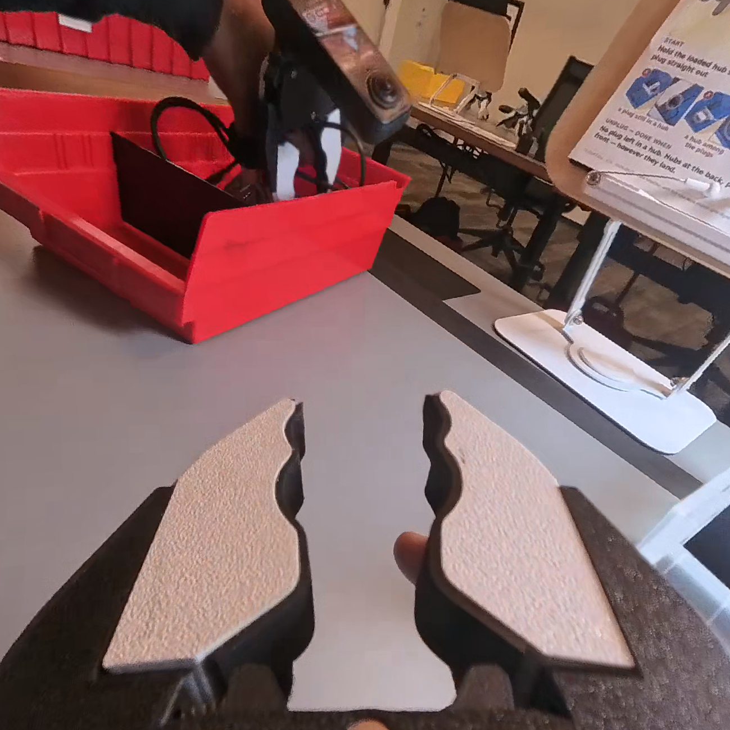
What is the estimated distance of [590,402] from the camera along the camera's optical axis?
1.427ft

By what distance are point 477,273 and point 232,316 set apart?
1.285 ft

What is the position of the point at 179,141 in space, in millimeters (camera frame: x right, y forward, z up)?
(-183, 489, 214)

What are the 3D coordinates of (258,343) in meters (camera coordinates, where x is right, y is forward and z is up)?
(-0.086, 0.373, 0.013)

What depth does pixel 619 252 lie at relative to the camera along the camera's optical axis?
158.7cm

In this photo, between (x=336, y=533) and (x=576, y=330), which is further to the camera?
(x=576, y=330)

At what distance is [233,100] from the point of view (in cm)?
40.9

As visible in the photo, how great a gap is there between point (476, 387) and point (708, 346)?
2.126m

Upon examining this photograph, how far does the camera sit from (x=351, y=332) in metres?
0.427

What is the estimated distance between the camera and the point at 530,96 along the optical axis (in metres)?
2.136

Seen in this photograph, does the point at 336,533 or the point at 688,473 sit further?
the point at 688,473

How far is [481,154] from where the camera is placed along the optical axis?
1.921m

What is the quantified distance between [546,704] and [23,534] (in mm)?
235

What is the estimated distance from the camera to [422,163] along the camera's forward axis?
4.876 meters

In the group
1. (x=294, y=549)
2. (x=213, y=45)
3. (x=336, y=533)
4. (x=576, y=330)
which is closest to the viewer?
(x=294, y=549)

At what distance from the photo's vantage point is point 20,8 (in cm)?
31.6

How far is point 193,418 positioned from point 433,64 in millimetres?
5918
